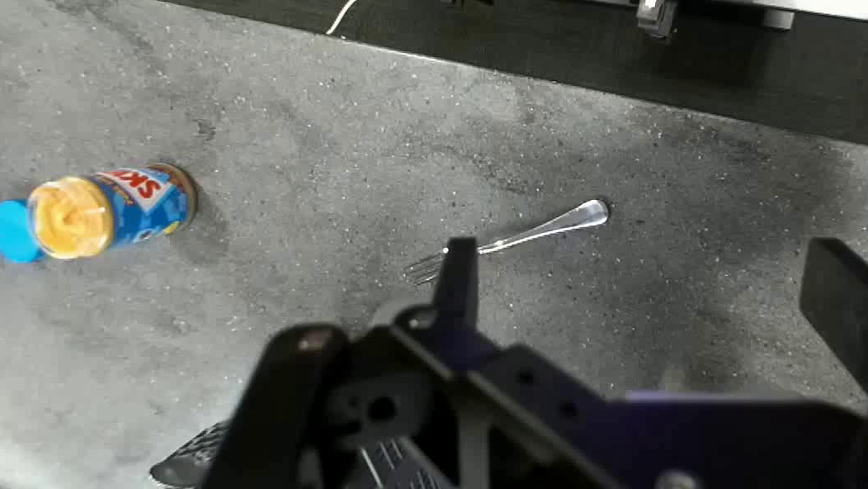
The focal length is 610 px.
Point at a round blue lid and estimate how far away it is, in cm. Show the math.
Pixel: (11, 235)
Edge pixels: (2, 201), (22, 262)
Size in pixels = √((22 − 2)² + (262 − 201)²) = 64 px
Real size ≈ 7.0 cm
Depth = focal length × real size ÷ size in pixels = 610 × 7.0 ÷ 64 = 66.7 cm
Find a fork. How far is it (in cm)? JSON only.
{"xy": [587, 215], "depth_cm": 53.1}
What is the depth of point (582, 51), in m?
1.378
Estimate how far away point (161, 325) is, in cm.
66.8
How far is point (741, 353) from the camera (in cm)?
53.2
